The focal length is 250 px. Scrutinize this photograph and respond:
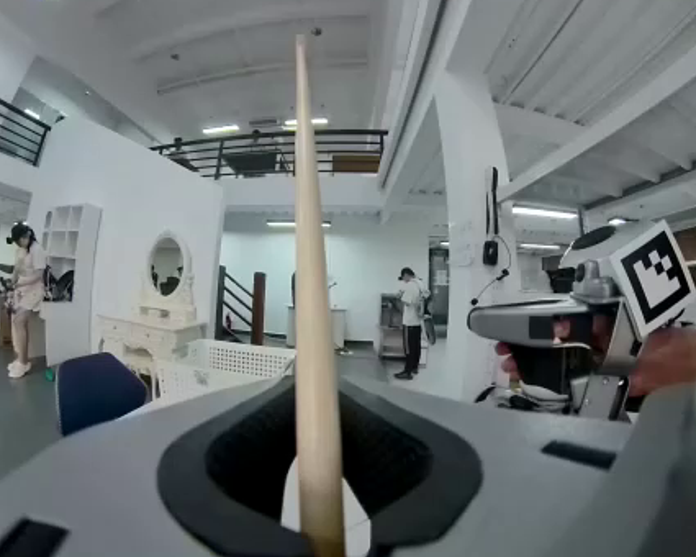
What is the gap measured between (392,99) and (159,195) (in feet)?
17.02

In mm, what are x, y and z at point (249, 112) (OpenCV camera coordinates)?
(-2724, -4807, 5827)

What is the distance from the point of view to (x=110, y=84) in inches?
107.60

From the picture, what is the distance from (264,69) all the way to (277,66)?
32.9 cm

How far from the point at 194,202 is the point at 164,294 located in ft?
3.23

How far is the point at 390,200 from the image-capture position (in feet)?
11.15

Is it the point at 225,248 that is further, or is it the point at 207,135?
the point at 207,135

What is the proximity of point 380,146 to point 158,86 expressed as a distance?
5790 millimetres

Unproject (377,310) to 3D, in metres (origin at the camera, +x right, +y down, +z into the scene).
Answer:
(0.582, 0.628, 4.861)

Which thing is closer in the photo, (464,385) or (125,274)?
(464,385)

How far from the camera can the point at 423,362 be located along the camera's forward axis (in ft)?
14.01

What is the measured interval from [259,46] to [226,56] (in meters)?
0.80

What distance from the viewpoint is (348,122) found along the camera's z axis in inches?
261.61

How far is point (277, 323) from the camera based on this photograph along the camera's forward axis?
15.718ft

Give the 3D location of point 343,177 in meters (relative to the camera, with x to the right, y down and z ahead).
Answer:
(-0.052, -1.554, 3.625)

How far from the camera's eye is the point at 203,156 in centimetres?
394.6

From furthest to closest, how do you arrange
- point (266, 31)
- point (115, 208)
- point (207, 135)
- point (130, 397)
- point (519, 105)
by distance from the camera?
1. point (207, 135)
2. point (266, 31)
3. point (115, 208)
4. point (519, 105)
5. point (130, 397)

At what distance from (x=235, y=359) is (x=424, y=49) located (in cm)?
198.3

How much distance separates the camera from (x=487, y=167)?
106.6 centimetres

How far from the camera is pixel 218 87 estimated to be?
181.89 inches

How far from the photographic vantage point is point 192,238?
2.02 m

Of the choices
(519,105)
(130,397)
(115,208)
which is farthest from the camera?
(115,208)

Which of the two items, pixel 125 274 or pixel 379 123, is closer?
pixel 125 274
